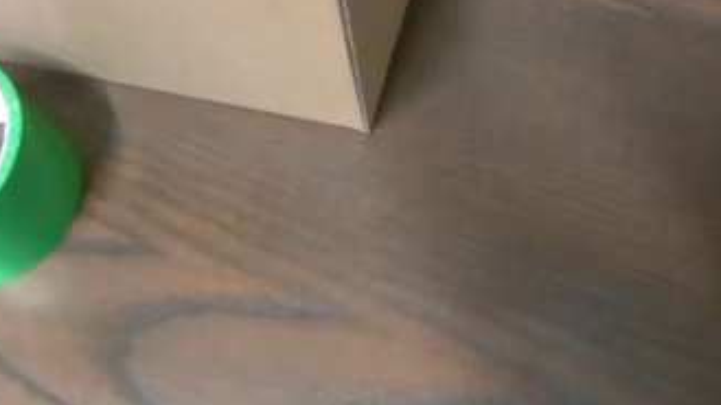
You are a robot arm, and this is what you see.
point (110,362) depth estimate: 289 millimeters
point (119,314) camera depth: 297 millimeters
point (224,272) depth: 299 millimeters
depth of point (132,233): 311 millimeters
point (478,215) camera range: 298 millimeters
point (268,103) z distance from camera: 317 millimeters
